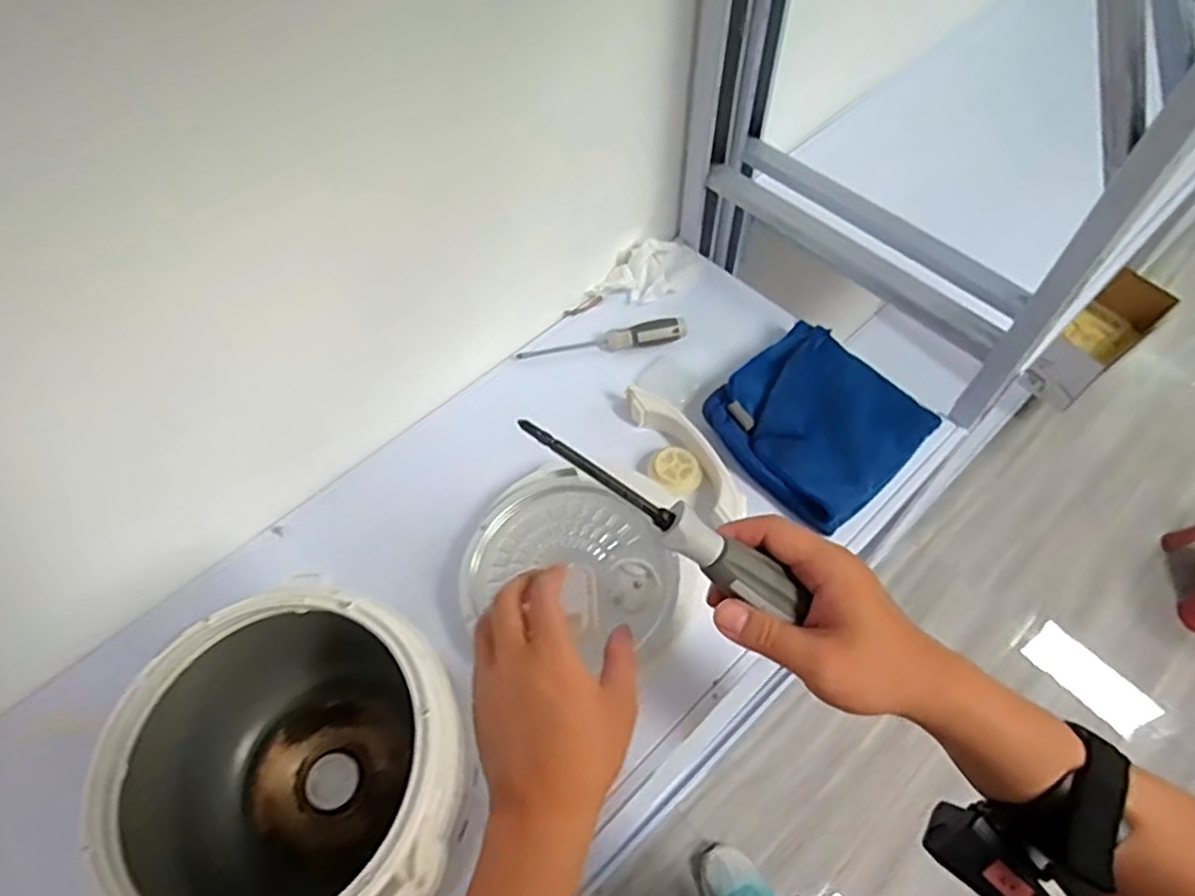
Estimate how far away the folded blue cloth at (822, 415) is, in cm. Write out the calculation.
Opposite edges: (746, 362), (886, 485)
Physical size ≈ 18.3 cm
Apparent size = √((886 - 746)² + (485 - 362)²) = 186 px
Focal length ≈ 710 px
Distance from the camera = focal length × physical size / apparent size = 710 × 18.3 / 186 = 69.9 cm
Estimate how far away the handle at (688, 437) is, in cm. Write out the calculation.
Opposite edges: (636, 386), (733, 519)
Physical size ≈ 16.0 cm
Apparent size = √((733 - 636)² + (519 - 386)²) = 165 px
Distance from the camera = focal length × physical size / apparent size = 710 × 16.0 / 165 = 68.8 cm
